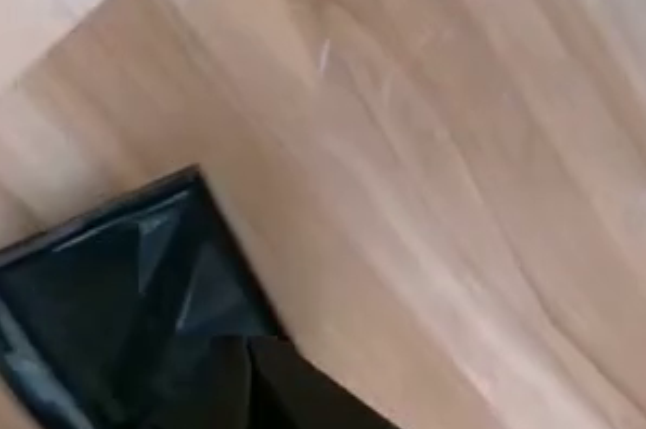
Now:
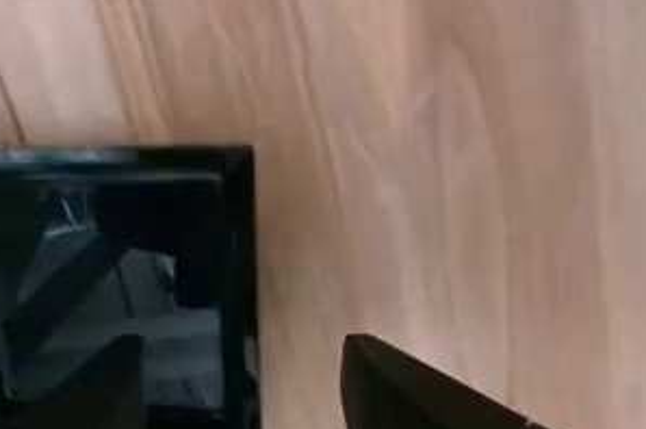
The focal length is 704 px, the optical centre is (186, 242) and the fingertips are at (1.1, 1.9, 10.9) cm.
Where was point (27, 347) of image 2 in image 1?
[129, 379]
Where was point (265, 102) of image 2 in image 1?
[202, 115]
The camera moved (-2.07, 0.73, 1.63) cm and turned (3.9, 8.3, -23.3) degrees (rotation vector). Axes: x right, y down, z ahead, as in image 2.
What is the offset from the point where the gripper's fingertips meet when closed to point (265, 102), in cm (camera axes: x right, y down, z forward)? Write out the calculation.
In image 1: (202, 115)
Lens distortion: small
With the camera's turn undone = (202, 115) rotated by (-3.9, -8.3, 23.3) degrees = (142, 159)
Shift in x = 142 − 265 = -123 px
Pixels from centre = 142 − 186 = -44 px
Depth = (focal length × move right − pixels from centre × move ahead) ÷ shift = (704 × (-2.07) − (-44) × 1.63) ÷ (-123) = (-1457.28 − (-71.72)) ÷ (-123) = -1385.56 ÷ (-123) = 11.3 cm
Right of the camera = (x − centre x) × depth ÷ focal length = (265 − 186) × 11.3 ÷ 704 = 1.3 cm
Down from the camera = (y − centre y) × depth ÷ focal length = (102 − 242) × 11.3 ÷ 704 = -2.2 cm
From the fingertips = (right, down, depth) − fingertips = (1.3, -2.2, 11.3) − (1.1, 1.9, 10.9) = (0.2, -4.1, 0.4) cm
Between the fingers? no
